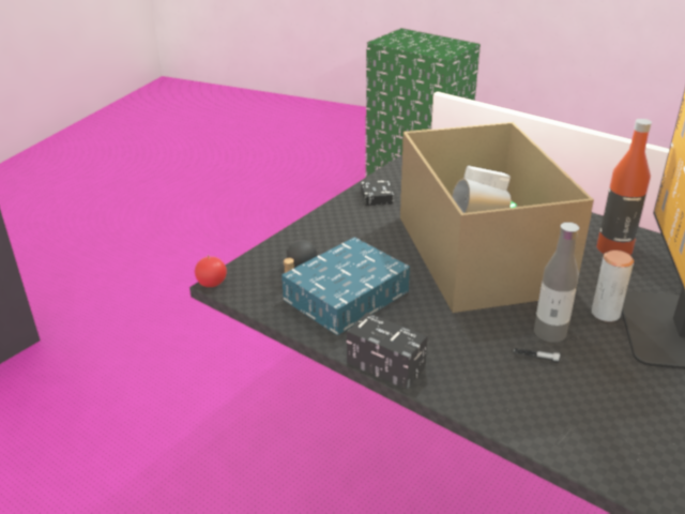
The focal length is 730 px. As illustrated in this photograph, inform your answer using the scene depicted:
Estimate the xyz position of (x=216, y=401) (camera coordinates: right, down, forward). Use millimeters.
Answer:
(-408, 467, 2366)

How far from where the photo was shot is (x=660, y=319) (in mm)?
1386

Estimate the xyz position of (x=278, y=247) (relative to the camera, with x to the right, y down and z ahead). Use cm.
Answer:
(-14.3, -2.0, 163.3)

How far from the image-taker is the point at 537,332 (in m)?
1.36

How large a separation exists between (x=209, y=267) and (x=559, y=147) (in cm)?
100.3

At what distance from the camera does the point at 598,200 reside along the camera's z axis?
1.92m

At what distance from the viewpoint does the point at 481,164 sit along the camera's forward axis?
5.575 feet

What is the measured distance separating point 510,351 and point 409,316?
0.675ft

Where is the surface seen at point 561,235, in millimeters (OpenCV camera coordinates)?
(377, -38, 1251)

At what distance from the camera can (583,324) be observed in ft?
4.56

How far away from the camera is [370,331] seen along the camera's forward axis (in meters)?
1.27

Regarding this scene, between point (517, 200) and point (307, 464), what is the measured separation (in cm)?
100.9

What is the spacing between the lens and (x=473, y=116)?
2.04 m

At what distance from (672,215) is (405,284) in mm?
535

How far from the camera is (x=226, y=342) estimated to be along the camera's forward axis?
2.61 m

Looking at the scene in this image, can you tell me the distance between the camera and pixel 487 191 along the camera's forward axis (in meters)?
1.43

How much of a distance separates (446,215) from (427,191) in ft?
0.40

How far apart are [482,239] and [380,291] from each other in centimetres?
22.1
